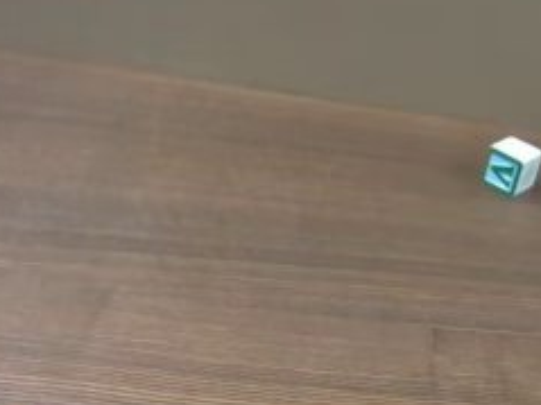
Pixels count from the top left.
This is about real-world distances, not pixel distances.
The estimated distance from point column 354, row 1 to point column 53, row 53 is 248 mm.
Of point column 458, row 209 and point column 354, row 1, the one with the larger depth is point column 354, row 1.
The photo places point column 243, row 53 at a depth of 613 mm.
